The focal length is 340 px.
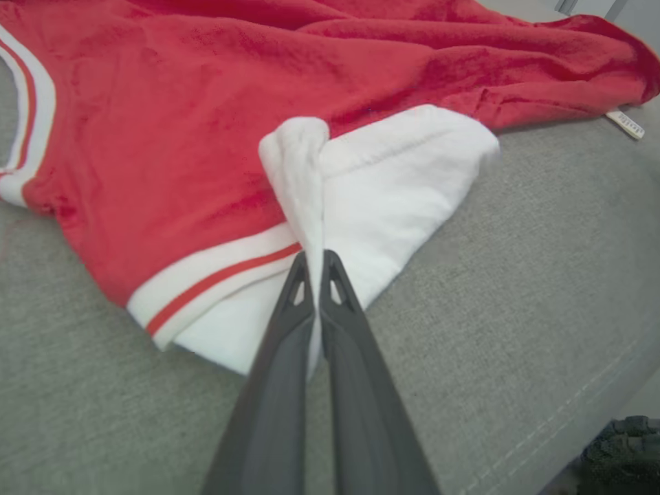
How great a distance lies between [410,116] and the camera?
153 millimetres

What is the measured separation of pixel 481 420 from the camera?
11.7cm

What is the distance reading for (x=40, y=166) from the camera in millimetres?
125

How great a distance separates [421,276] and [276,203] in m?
0.066

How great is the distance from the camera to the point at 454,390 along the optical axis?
0.392 ft

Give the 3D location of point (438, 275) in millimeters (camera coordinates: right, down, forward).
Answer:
(45, 12, 141)

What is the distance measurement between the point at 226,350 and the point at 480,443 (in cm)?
9.0

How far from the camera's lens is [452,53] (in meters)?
0.195

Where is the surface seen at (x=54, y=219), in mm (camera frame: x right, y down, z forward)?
(-102, -10, 120)

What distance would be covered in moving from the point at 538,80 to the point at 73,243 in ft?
0.916

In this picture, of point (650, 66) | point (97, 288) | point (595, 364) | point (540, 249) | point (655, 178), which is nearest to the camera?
point (97, 288)

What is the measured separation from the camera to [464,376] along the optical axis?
123mm

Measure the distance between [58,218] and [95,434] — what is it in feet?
0.242

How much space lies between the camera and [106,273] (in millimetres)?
105

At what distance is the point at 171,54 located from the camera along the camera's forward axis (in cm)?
17.4

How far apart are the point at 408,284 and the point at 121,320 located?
0.338 ft

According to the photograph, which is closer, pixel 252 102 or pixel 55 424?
pixel 55 424

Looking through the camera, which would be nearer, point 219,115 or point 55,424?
point 55,424

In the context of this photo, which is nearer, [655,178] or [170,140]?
[170,140]

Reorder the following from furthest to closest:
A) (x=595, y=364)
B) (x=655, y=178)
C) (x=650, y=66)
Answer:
(x=650, y=66) > (x=655, y=178) > (x=595, y=364)

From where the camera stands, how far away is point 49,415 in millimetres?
90

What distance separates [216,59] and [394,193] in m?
0.126

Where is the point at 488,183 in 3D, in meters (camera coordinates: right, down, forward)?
(0.084, -0.034, 0.176)
